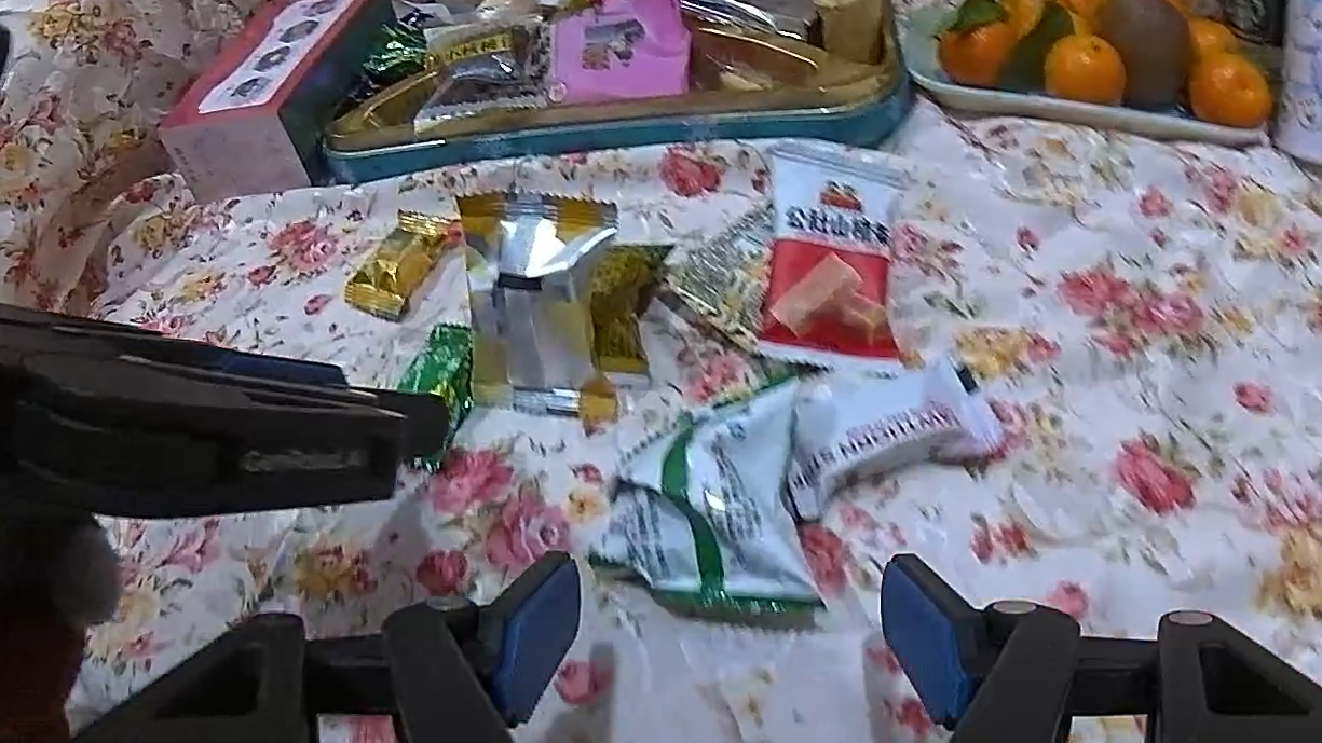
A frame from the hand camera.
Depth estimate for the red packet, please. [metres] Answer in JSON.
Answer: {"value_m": 0.262}
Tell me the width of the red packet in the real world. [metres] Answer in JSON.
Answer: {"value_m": 0.040}
